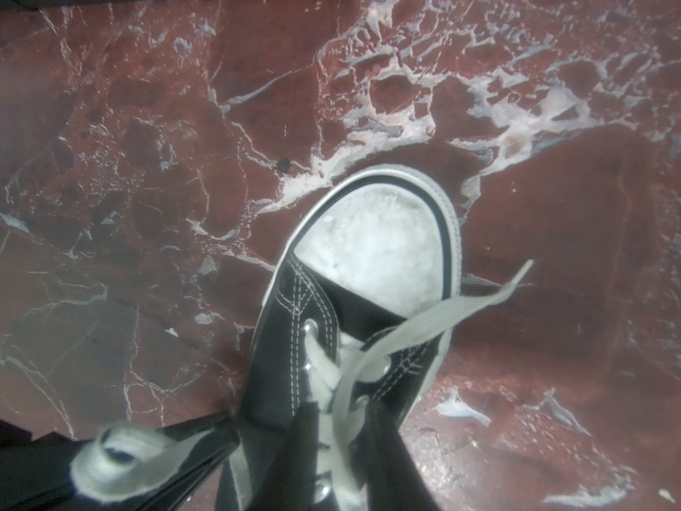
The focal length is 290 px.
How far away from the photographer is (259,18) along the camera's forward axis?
18.2 cm

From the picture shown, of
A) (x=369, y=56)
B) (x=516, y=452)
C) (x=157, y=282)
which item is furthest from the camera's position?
(x=157, y=282)

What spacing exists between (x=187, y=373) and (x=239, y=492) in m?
0.08

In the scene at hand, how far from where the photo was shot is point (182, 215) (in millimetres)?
194

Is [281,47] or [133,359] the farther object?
[133,359]

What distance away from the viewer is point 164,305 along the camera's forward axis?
0.20 metres

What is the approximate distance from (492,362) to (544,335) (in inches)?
1.03

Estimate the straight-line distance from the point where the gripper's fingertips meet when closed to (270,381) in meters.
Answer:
0.06

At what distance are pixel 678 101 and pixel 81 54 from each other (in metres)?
0.38

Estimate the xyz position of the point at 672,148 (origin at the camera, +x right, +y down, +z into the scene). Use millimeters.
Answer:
(146, -44, 126)

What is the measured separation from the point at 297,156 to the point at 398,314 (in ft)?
0.36

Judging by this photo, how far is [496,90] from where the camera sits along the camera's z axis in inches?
5.71

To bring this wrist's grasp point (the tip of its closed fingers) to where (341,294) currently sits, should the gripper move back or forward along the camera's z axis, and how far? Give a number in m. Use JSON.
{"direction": "forward", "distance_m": 0.025}

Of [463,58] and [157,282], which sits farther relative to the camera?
[157,282]

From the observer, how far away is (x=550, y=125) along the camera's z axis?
13.9 centimetres

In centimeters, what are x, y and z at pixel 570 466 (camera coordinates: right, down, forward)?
(10.5, 9.0, 13.3)

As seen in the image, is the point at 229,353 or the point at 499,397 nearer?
the point at 499,397

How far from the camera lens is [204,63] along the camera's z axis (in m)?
0.19

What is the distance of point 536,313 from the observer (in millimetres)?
138

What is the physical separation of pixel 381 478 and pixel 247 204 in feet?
0.50

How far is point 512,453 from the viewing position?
5.48 inches

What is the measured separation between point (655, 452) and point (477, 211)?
0.12 m

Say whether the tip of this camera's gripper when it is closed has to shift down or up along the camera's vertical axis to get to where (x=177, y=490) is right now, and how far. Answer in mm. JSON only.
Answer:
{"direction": "down", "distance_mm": 38}

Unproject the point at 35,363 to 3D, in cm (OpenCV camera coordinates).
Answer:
(-24.2, 7.9, 22.6)

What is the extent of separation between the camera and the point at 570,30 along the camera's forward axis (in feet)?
0.45

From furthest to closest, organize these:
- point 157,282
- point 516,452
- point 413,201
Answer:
point 157,282, point 516,452, point 413,201

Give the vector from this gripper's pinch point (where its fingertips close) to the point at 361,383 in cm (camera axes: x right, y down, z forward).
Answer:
(0.8, -0.3, 1.7)
